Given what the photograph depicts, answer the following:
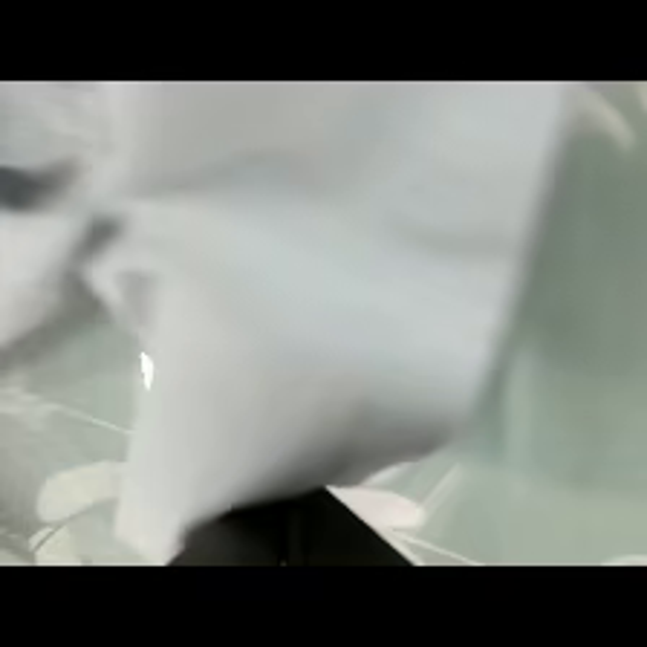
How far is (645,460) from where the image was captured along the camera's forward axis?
15.9 centimetres

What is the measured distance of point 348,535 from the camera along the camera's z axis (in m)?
0.145
